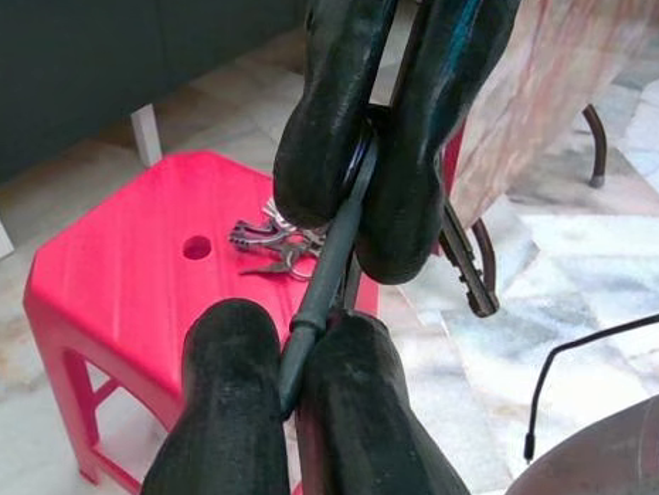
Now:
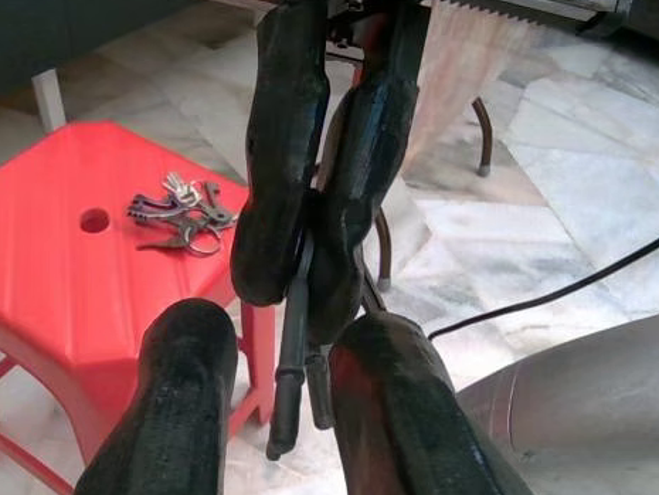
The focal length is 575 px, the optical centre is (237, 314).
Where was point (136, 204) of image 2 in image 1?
[238, 231]
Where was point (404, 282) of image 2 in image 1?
[510, 303]
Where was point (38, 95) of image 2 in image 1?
[136, 130]
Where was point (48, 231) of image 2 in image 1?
[152, 259]
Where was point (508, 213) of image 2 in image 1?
[627, 226]
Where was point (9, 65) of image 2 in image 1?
[111, 103]
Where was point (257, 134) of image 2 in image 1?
moved
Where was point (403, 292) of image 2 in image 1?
[509, 313]
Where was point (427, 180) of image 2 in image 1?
[532, 195]
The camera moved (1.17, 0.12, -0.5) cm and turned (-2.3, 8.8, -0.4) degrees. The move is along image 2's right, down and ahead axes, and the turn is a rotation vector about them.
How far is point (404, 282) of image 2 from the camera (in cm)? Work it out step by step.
Match in image 1: (510, 303)
Lens distortion: small
With the camera's turn undone = (510, 303) rotated by (2.3, -8.8, 0.4) degrees = (409, 283)
Shift in x = 409 − 404 = 5 px, too small to triangulate
Depth ≈ 113.7 cm
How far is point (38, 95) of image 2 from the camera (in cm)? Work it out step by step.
Match in image 1: (136, 130)
Lens distortion: small
With the camera's turn undone = (136, 130) rotated by (2.3, -8.8, 0.4) degrees = (41, 95)
Shift in x = 41 − 38 = 3 px, too small to triangulate
Depth ≈ 115.3 cm
